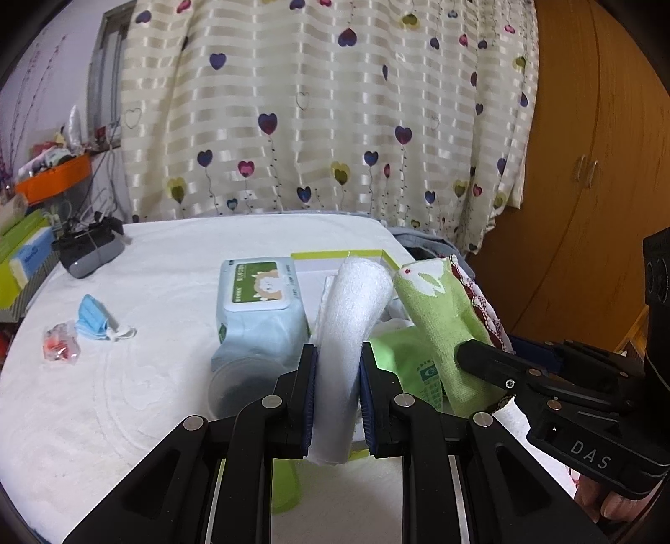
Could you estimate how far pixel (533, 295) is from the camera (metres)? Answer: 0.759m
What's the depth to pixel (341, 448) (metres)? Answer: 0.097m
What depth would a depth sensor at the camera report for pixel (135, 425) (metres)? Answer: 0.165m
